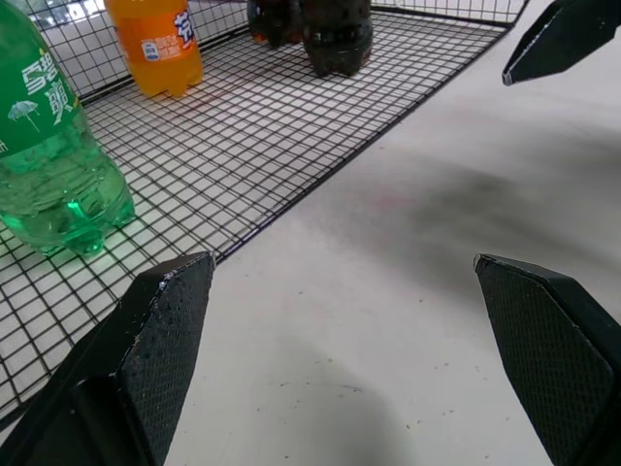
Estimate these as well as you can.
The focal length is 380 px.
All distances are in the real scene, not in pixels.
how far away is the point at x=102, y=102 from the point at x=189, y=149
That's roughly 143 mm.
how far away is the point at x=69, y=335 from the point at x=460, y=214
That's roughly 197 mm.
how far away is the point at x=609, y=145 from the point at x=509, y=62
That's roughly 118 mm.
